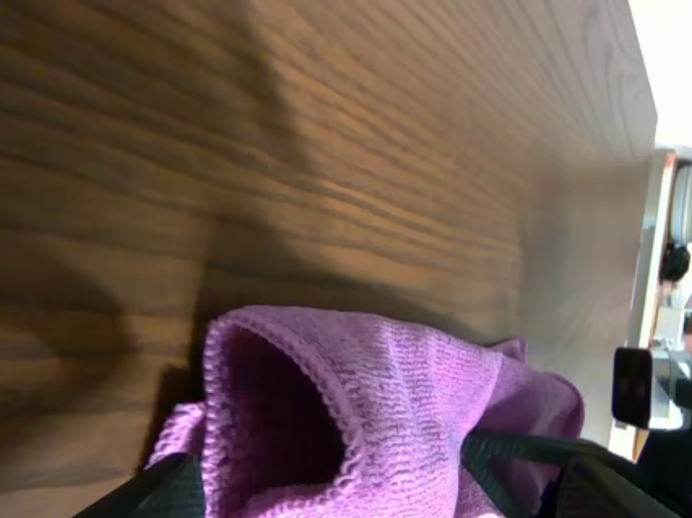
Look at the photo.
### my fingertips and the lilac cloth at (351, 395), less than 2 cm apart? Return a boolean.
False

